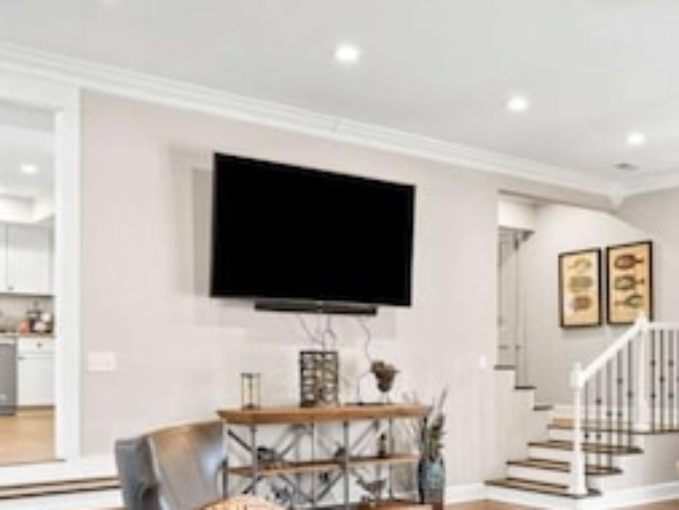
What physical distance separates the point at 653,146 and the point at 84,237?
442 centimetres

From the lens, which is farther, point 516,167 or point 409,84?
point 516,167

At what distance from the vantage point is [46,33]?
5398mm

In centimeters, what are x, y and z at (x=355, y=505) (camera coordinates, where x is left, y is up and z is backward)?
(-13, -191, -652)

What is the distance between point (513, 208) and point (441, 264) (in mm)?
2569

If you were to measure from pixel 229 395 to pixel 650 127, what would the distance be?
3746mm

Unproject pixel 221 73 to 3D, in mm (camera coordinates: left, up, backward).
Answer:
(699, 1120, -5945)

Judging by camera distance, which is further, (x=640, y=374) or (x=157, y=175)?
(x=640, y=374)

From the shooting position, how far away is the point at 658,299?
8.03m

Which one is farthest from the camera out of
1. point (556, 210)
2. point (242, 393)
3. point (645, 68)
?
point (556, 210)

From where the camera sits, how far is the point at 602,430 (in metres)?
7.54

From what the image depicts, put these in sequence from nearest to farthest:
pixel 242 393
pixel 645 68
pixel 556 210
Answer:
pixel 645 68 → pixel 242 393 → pixel 556 210

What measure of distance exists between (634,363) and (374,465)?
113 inches

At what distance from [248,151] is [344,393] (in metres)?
1.91

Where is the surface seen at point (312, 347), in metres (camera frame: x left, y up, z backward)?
(0.18, -0.71, -6.70)

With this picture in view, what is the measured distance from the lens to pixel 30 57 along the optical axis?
5.75 m

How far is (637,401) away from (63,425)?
15.3 ft

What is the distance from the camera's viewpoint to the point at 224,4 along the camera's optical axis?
15.8 ft

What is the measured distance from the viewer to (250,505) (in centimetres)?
327

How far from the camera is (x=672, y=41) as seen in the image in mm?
4881

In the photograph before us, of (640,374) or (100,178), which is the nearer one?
(100,178)

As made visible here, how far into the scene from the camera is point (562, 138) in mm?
7005

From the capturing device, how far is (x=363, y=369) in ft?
22.5
